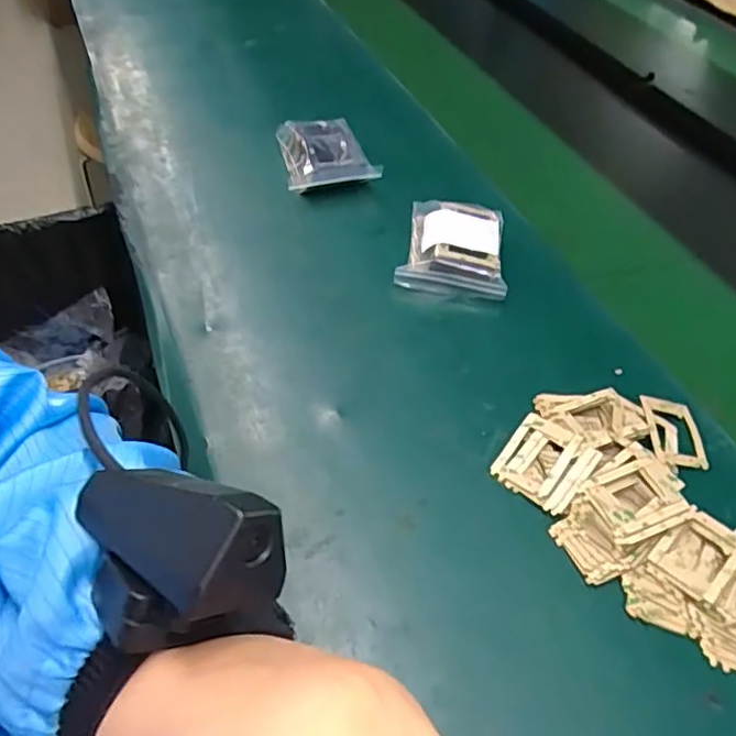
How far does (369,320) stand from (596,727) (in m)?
0.302

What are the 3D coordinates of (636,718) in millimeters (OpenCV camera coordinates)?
(135, 176, 329)

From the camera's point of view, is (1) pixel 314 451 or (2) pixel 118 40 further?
(2) pixel 118 40

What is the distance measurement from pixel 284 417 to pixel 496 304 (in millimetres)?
196

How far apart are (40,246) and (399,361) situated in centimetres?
57.5

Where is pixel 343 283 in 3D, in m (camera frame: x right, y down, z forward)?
(-0.020, -0.072, 0.532)

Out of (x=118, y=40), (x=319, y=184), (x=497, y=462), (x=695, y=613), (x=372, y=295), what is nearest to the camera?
(x=695, y=613)

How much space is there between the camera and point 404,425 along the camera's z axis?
43.9 centimetres

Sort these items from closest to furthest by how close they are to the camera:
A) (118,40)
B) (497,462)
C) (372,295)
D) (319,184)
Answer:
1. (497,462)
2. (372,295)
3. (319,184)
4. (118,40)

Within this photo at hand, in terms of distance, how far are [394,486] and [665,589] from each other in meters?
0.165

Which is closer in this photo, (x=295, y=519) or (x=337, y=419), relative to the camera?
(x=295, y=519)

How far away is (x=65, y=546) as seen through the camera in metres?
0.203

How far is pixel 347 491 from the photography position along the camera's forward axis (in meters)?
0.402

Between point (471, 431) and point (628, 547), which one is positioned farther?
point (471, 431)

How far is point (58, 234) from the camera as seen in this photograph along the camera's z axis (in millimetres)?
799

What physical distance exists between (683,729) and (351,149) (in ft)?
1.668

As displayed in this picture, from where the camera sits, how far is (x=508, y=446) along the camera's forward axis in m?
0.423

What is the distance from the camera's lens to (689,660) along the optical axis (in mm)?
348

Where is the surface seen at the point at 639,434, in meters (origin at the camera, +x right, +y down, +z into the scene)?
(0.181, 0.043, 0.425)

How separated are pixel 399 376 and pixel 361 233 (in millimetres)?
167

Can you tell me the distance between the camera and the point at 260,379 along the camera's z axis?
0.463 metres

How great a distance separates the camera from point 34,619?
19.3cm

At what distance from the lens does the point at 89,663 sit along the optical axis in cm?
19.5
